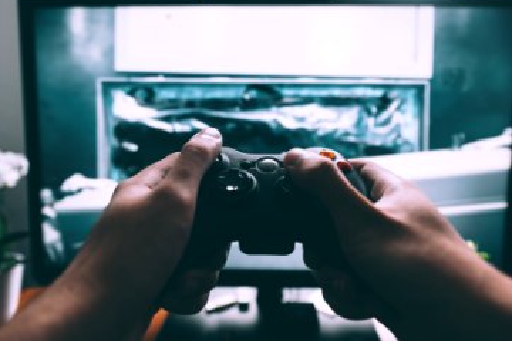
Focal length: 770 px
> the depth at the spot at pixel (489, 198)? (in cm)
90.6 centimetres
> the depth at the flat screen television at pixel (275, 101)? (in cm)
89.5 centimetres
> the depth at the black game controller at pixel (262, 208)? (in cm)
68.2 centimetres
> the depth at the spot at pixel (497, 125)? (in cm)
89.0 centimetres
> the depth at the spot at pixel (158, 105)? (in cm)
90.0 centimetres
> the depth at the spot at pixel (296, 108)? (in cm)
89.7 centimetres
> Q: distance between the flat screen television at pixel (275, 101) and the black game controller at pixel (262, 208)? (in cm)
23.7 centimetres
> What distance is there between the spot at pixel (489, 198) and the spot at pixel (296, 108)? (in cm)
25.2 centimetres
